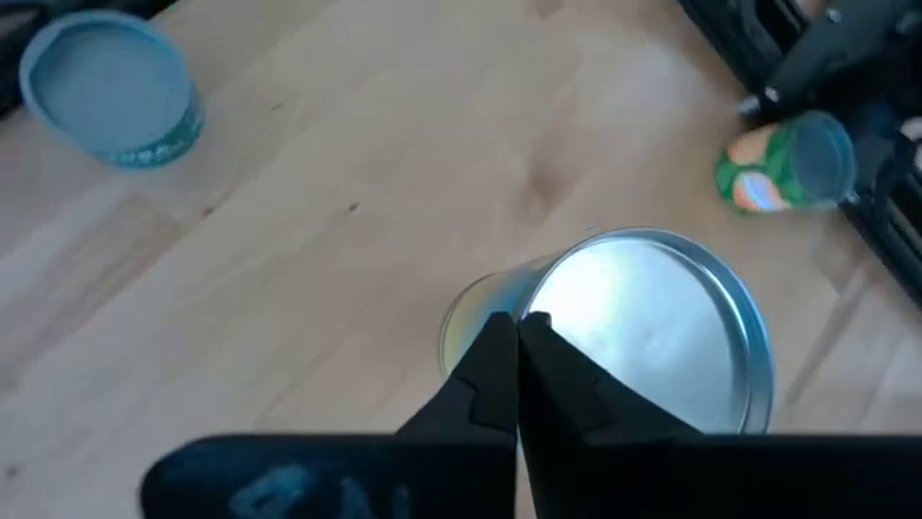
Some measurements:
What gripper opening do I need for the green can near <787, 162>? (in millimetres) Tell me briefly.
That'd be about 59 mm.

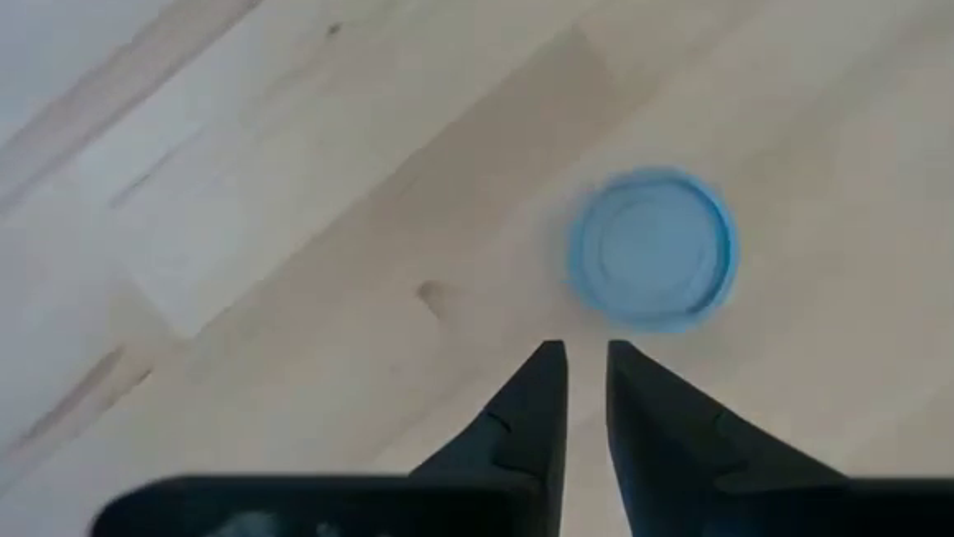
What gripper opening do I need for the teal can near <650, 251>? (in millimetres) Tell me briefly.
That'd be about 71 mm.

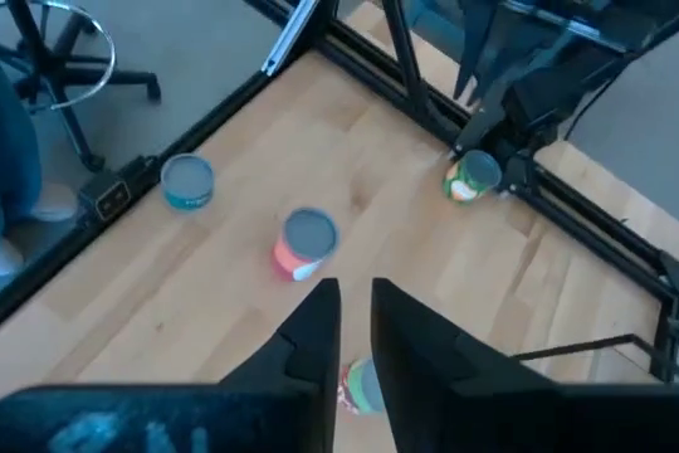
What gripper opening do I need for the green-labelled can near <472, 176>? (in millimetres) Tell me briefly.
That'd be about 59 mm.

